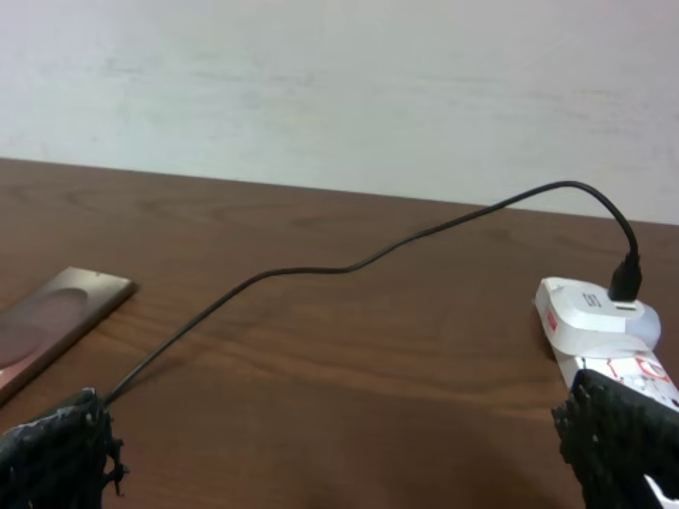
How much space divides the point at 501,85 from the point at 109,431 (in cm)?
54.2

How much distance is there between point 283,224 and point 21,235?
288 millimetres

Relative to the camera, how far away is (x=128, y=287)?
405 mm

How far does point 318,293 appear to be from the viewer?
0.416 meters

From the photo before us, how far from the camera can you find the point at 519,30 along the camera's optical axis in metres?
0.497

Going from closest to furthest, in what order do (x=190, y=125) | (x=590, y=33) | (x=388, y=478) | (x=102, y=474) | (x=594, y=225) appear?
(x=102, y=474) → (x=388, y=478) → (x=590, y=33) → (x=594, y=225) → (x=190, y=125)

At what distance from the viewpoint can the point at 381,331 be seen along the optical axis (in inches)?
14.70

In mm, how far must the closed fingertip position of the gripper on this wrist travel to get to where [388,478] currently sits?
197

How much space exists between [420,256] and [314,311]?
141 mm

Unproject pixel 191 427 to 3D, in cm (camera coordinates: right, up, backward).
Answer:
(-9.4, -11.0, -28.8)

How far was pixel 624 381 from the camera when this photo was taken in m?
0.306

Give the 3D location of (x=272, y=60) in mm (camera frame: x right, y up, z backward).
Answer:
(-81, 235, -549)

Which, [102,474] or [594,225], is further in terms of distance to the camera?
[594,225]

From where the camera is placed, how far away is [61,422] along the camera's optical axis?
0.257ft

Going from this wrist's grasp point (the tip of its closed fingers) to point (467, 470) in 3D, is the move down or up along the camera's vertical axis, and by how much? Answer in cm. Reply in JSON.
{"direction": "down", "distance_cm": 9.2}

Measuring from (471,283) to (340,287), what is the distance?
125 mm

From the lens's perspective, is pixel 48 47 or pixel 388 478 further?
pixel 48 47

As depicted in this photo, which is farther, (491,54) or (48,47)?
(48,47)

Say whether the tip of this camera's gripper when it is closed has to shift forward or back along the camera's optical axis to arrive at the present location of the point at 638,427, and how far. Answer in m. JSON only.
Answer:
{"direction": "back", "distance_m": 0.020}

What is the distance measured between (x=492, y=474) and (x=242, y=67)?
0.505 metres

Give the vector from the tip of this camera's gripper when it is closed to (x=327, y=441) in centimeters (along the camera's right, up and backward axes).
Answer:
(-0.4, -8.2, -18.9)

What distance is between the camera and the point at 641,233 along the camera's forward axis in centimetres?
53.4

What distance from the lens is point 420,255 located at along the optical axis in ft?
1.569

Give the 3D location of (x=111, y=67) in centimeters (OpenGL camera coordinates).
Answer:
(-29.8, 24.5, -58.4)

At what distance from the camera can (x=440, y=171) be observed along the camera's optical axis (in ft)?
1.931

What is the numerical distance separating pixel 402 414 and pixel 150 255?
30.2 cm

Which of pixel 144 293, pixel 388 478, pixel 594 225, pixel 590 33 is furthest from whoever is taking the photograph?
pixel 594 225
